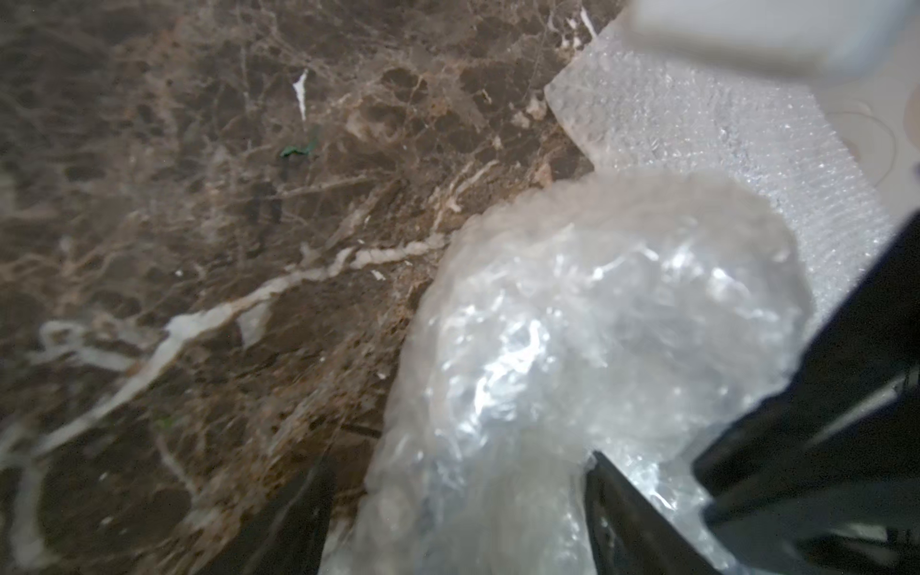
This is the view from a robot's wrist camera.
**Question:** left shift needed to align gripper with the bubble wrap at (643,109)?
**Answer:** no

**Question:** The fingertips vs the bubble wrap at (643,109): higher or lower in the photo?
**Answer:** Lower.

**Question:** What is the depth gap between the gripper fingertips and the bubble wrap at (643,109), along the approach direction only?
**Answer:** Approximately 15.7 centimeters.

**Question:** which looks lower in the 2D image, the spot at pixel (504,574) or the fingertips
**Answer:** The spot at pixel (504,574).

